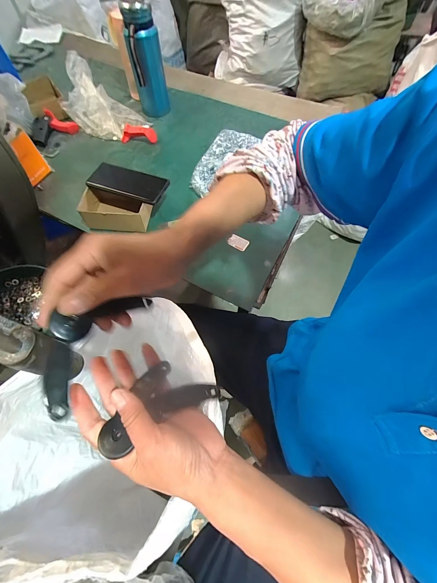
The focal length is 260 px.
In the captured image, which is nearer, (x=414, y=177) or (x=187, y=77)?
(x=414, y=177)

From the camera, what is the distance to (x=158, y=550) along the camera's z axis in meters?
0.26

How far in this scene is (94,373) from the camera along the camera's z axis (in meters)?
0.24

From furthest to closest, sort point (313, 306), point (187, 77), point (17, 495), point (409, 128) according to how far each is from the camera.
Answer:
1. point (313, 306)
2. point (187, 77)
3. point (17, 495)
4. point (409, 128)

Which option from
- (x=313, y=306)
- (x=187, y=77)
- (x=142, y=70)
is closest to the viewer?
(x=142, y=70)

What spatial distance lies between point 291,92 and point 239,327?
1391 mm

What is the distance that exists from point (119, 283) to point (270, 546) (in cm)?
24.2

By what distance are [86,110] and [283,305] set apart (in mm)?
1079

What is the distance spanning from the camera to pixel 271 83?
1.24 meters

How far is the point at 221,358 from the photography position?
0.51 m

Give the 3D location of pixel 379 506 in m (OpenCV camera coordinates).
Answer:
(0.132, 0.176, 0.212)

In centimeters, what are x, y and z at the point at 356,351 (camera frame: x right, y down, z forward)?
(12.4, 5.4, 23.3)

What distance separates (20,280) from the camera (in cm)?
38.3

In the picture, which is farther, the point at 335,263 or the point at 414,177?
the point at 335,263

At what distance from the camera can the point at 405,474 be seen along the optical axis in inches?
7.27

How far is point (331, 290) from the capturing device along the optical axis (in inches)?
50.37

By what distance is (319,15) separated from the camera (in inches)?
34.44

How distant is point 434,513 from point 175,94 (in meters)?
0.91

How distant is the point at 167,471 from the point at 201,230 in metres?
0.20

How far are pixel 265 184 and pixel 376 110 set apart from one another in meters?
0.11

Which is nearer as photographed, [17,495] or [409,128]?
[409,128]

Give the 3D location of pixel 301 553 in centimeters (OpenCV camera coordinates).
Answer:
(6.5, 20.5, 20.3)

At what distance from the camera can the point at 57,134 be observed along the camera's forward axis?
601mm
